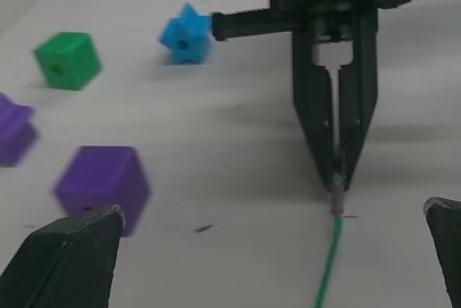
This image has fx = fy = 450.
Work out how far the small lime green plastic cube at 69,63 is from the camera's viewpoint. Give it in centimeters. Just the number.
29.0
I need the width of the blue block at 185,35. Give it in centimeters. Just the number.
3.2
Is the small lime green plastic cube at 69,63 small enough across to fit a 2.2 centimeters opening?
No.
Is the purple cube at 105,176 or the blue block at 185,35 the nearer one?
purple cube
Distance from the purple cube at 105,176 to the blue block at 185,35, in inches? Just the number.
5.5
